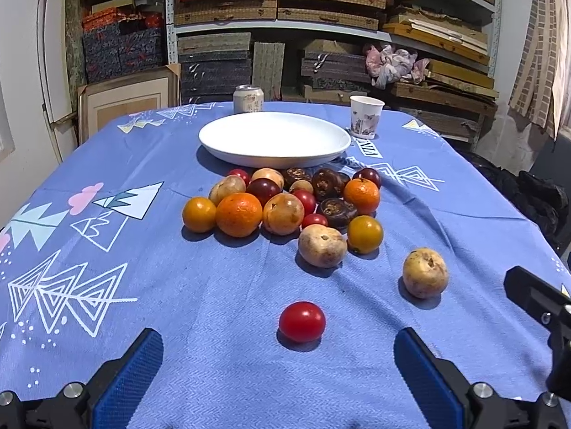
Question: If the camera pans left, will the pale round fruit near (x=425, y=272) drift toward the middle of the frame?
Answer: No

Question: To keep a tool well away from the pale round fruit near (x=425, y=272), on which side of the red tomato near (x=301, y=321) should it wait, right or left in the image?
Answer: Left

